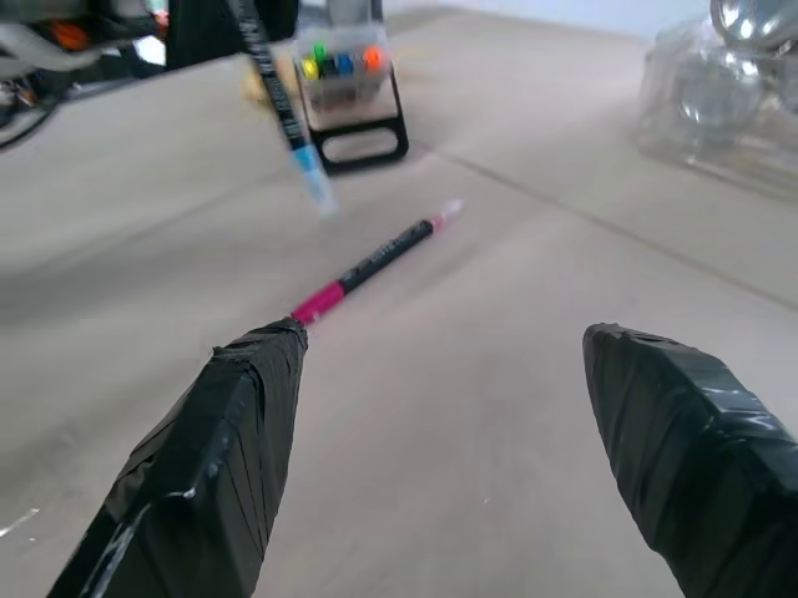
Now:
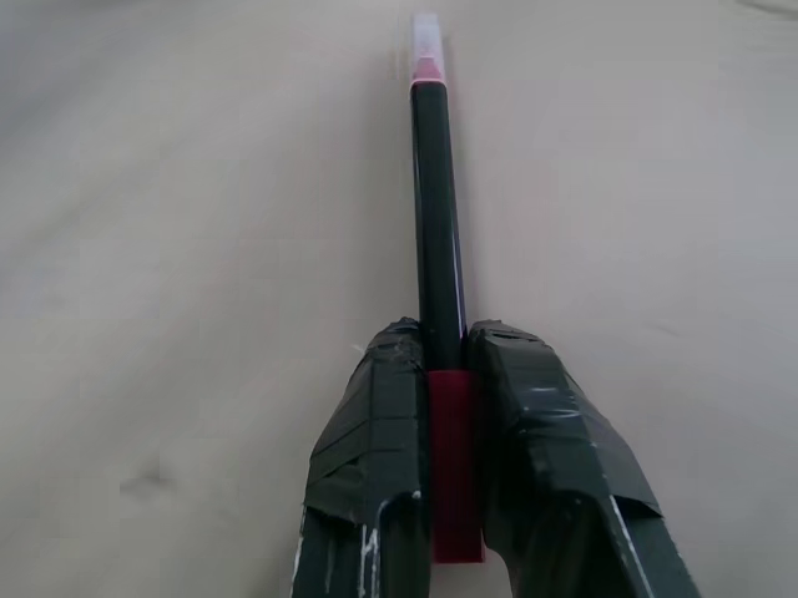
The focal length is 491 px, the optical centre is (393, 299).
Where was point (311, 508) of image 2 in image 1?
on the gripper
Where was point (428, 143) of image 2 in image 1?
[407, 239]
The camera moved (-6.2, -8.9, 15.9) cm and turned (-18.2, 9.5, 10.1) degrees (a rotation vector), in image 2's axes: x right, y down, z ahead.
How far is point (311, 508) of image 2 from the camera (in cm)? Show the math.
In image 1: it moves with the camera, so can't triangulate
Estimated depth ≈ 5.8 cm
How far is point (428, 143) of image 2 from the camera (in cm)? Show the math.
In image 1: (407, 239)
Lens distortion: small
Corrected for the turn = (407, 239) rotated by (18.2, -9.5, -10.1) degrees = (295, 73)
Shift in x = 295 − 428 = -133 px
Pixels from centre = 295 − 393 = -98 px
Depth = (focal length × move right − pixels from centre × move ahead) ÷ shift = (491 × (-6.2) − (-98) × 15.9) ÷ (-133) = (-3044.2 − (-1558.2)) ÷ (-133) = -1486 ÷ (-133) = 11.2 cm
